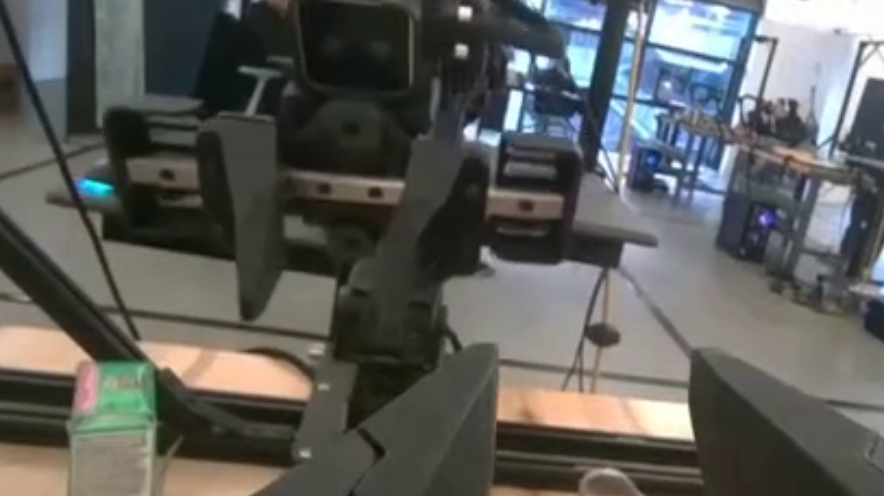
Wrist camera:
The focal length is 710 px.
Along the gripper's pointing direction, the green box at (116, 386) lies ahead of the fingertips by 24.2 centimetres.
Pointing the fingers straight at the green box at (116, 386) calls for a shift of 24.9 centimetres left and 15.2 centimetres down.
